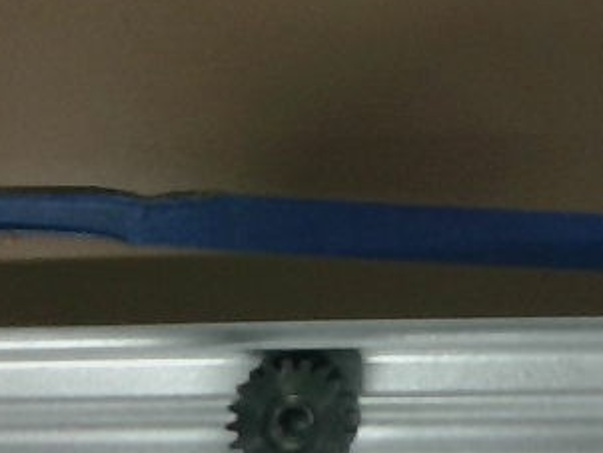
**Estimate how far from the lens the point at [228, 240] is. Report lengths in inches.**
6.6

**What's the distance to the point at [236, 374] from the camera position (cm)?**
16.6

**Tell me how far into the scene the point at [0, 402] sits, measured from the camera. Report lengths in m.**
0.173

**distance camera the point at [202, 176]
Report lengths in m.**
0.168

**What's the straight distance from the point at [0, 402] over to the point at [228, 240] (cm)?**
5.0

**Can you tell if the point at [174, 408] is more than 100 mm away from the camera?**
yes

